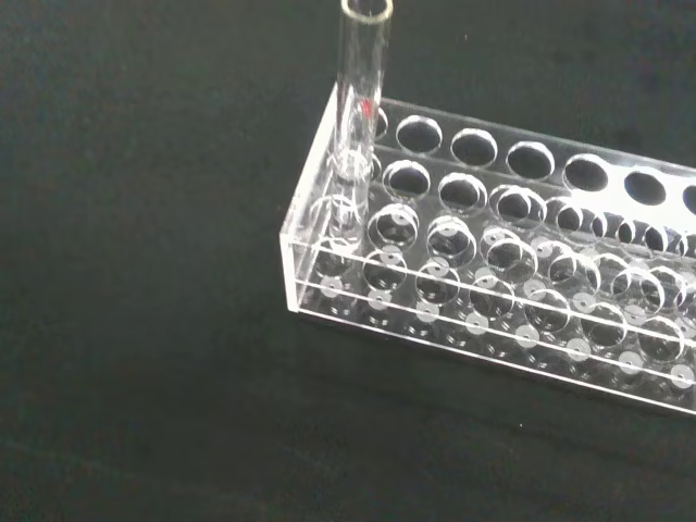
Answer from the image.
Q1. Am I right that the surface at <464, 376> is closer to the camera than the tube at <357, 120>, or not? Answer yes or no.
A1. No.

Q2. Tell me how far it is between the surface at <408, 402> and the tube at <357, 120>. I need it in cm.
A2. 13.1 cm.

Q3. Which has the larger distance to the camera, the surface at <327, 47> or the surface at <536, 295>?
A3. The surface at <327, 47>.

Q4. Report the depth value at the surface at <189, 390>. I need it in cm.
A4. 29.9 cm.

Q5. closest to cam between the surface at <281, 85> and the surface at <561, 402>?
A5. The surface at <561, 402>.

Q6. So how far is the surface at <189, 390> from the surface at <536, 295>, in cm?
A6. 15.9 cm.

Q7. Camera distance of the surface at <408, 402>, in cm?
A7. 30.0 cm.

